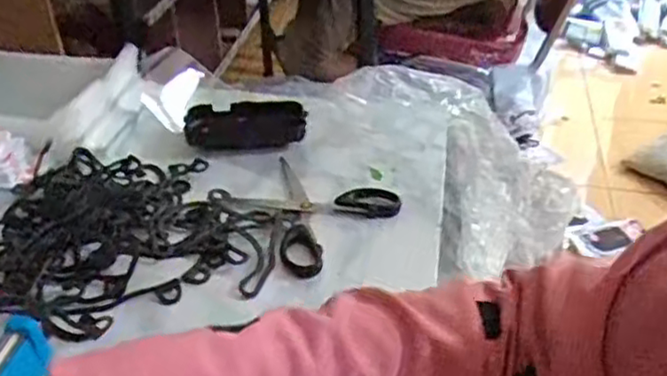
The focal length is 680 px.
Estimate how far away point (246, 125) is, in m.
0.624
